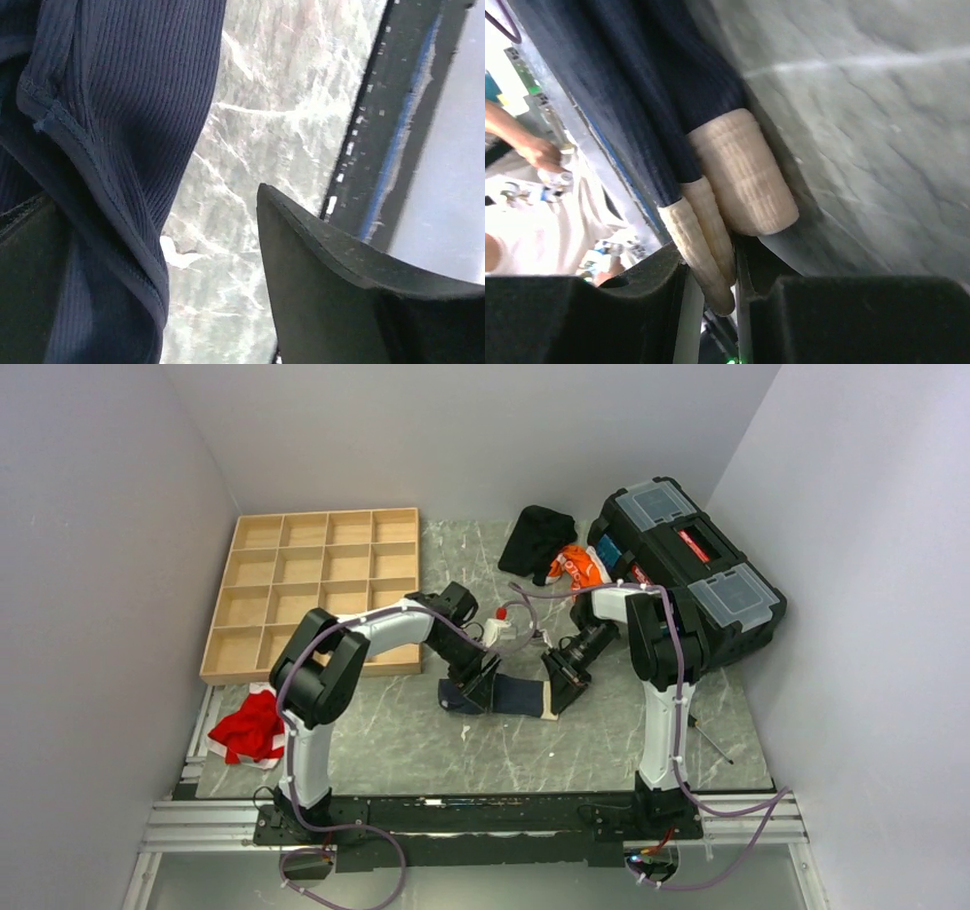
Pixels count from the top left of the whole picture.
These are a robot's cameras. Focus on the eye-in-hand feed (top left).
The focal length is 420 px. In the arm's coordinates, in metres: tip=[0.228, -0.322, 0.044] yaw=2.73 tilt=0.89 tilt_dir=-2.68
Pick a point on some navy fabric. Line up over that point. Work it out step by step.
Navy fabric: pixel (113, 73)
Spot straight below the gripper: (149, 183)
Error right in the image ≈ -0.015 m
Error up in the image ≈ 0.042 m
Image right, in the arm's axes = (cos(yaw), sin(yaw)) = (cos(2.73), sin(2.73)) = (-0.916, 0.400)
Image up, in the arm's axes = (-sin(yaw), cos(yaw)) = (-0.400, -0.916)
Move = error right × image right + error up × image up = -0.015 × (-0.916, 0.400) + 0.042 × (-0.400, -0.916) = (-0.003, -0.044) m
Target = tip + move = (0.228, -0.322) + (-0.003, -0.044) = (0.225, -0.366) m
Distance to move = √((-0.003)² + (-0.044)²) = 0.044 m
Lined up already (within 0.02 m)? 0.044 ≥ 0.02, so no
